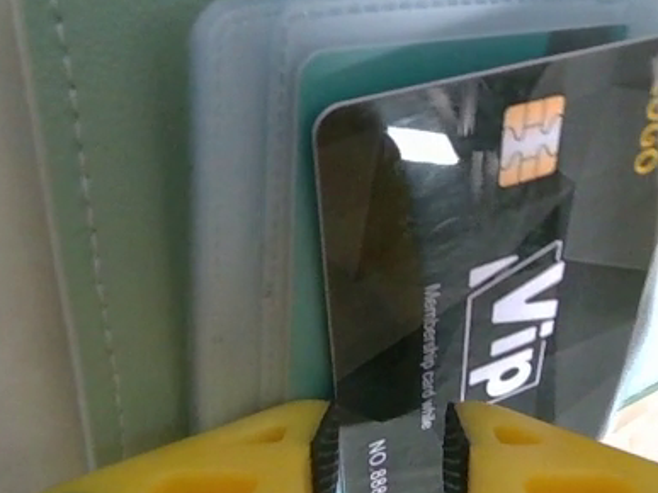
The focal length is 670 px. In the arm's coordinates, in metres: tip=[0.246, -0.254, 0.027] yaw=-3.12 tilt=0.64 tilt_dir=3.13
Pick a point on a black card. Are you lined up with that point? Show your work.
Black card: pixel (482, 267)
Where the gripper would land, going straight down: (387, 428)
Offset right in the picture ≈ 0.014 m
Offset up in the picture ≈ 0.023 m
Picture right, in the arm's axes = (cos(yaw), sin(yaw)) = (cos(-3.12), sin(-3.12)) = (-1.000, -0.022)
Picture up, in the arm's axes = (-sin(yaw), cos(yaw)) = (0.022, -1.000)
Move = offset right × picture right + offset up × picture up = 0.014 × (-1.000, -0.022) + 0.023 × (0.022, -1.000) = (-0.013, -0.023) m
Target = tip + move = (0.246, -0.254) + (-0.013, -0.023) = (0.233, -0.277) m
Distance to move = √((-0.013)² + (-0.023)²) = 0.026 m
Lined up (within 0.02 m)? 0.026 ≥ 0.02, so no
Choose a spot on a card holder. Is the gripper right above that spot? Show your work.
Card holder: pixel (107, 199)
Where the gripper would land, going straight down: (387, 428)
Offset right in the picture ≈ -0.028 m
Offset up in the picture ≈ 0.042 m
Picture right, in the arm's axes = (cos(yaw), sin(yaw)) = (cos(-3.12), sin(-3.12)) = (-1.000, -0.022)
Picture up, in the arm's axes = (-sin(yaw), cos(yaw)) = (0.022, -1.000)
Move = offset right × picture right + offset up × picture up = -0.028 × (-1.000, -0.022) + 0.042 × (0.022, -1.000) = (0.029, -0.041) m
Target = tip + move = (0.246, -0.254) + (0.029, -0.041) = (0.275, -0.295) m
Distance to move = √(0.029² + (-0.041)²) = 0.050 m
Lined up (within 0.02 m)? 0.050 ≥ 0.02, so no
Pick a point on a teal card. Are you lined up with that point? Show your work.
Teal card: pixel (363, 72)
Where the gripper would land, going straight down: (387, 428)
Offset right in the picture ≈ -0.002 m
Offset up in the picture ≈ 0.052 m
Picture right, in the arm's axes = (cos(yaw), sin(yaw)) = (cos(-3.12), sin(-3.12)) = (-1.000, -0.022)
Picture up, in the arm's axes = (-sin(yaw), cos(yaw)) = (0.022, -1.000)
Move = offset right × picture right + offset up × picture up = -0.002 × (-1.000, -0.022) + 0.052 × (0.022, -1.000) = (0.003, -0.052) m
Target = tip + move = (0.246, -0.254) + (0.003, -0.052) = (0.249, -0.306) m
Distance to move = √(0.003² + (-0.052)²) = 0.052 m
Lined up (within 0.02 m)? 0.052 ≥ 0.02, so no
